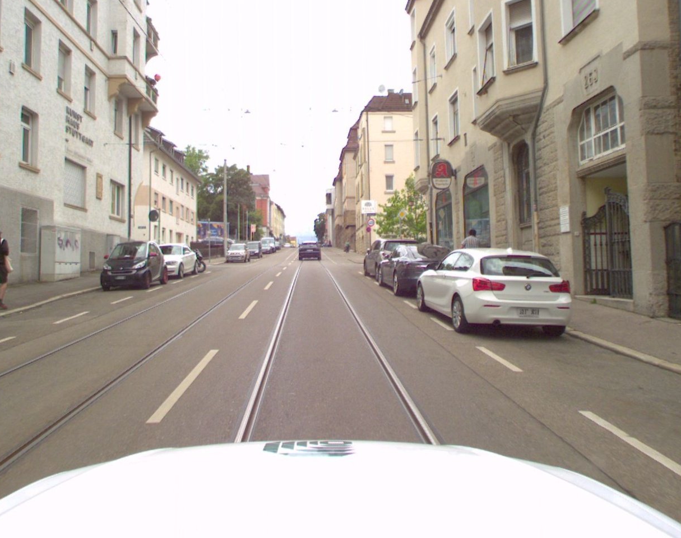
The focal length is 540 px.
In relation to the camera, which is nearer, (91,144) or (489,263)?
(489,263)

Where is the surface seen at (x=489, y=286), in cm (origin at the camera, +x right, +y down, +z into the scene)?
(229, 25, 878)

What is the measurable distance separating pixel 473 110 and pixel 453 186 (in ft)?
12.2

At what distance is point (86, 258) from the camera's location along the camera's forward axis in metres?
21.1

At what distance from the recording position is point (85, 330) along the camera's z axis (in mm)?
9156

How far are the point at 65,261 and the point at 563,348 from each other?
16.1 metres

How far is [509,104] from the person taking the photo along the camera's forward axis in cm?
1459

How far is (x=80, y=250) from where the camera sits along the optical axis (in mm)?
19315

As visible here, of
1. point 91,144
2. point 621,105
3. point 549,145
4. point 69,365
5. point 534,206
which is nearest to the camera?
point 69,365

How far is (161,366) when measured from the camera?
21.6 feet

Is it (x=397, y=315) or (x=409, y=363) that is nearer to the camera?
(x=409, y=363)

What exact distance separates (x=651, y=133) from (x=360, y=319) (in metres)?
6.16

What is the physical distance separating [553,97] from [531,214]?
3146mm

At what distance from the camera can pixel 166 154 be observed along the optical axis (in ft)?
152

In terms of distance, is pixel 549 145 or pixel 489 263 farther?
pixel 549 145

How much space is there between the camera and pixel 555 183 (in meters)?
13.5

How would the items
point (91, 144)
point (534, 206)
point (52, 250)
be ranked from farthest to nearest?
1. point (91, 144)
2. point (52, 250)
3. point (534, 206)

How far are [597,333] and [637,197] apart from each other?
2874mm

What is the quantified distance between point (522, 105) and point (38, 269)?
1557cm

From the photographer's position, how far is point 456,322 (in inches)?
373

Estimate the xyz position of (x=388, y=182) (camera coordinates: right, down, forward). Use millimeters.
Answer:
(4816, -9072, 57671)

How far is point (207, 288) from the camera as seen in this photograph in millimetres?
16641

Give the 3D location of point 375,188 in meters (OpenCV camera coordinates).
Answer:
(3.40, -8.43, 57.14)
